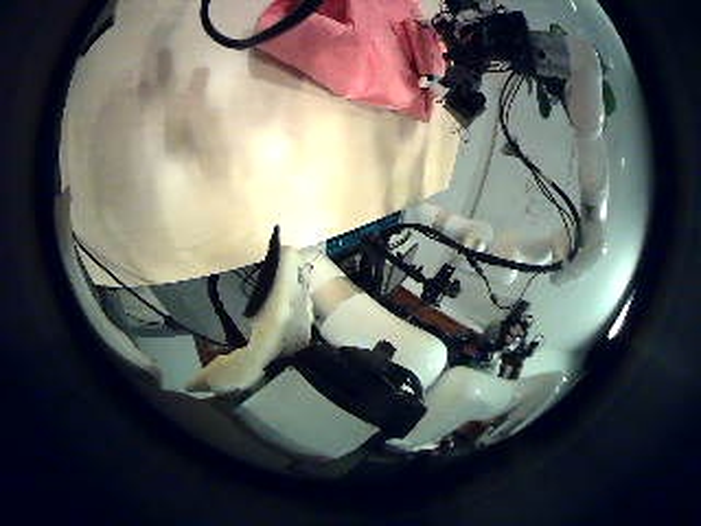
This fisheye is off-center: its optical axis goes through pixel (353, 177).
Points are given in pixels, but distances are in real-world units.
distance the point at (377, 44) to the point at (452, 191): 1261 mm.
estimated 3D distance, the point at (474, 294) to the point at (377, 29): 1843 mm.
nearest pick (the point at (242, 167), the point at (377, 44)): The point at (242, 167).
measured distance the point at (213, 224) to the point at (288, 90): 186 mm.
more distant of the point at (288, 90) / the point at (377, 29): The point at (377, 29).
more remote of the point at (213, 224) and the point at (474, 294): The point at (474, 294).
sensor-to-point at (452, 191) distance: 1181 mm.
